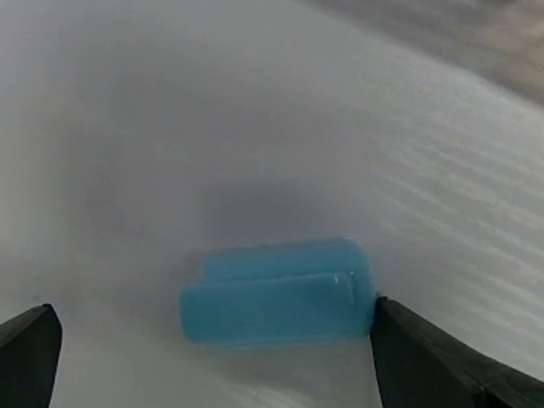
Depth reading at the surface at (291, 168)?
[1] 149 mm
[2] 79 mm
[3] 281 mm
1
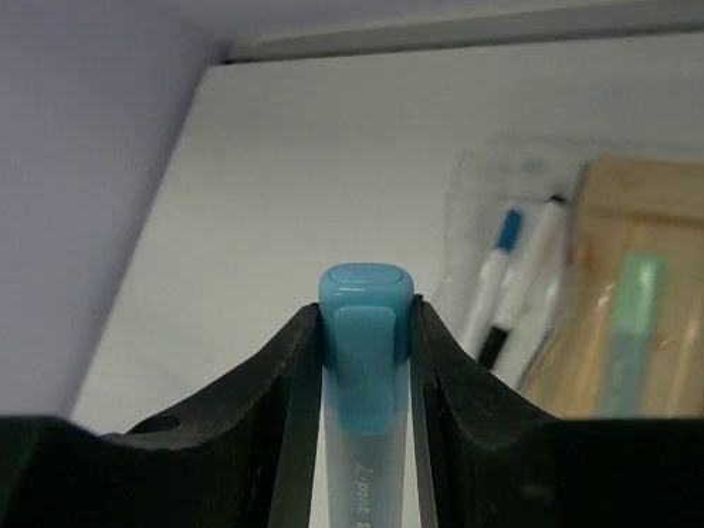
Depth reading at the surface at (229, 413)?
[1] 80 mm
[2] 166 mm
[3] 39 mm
1
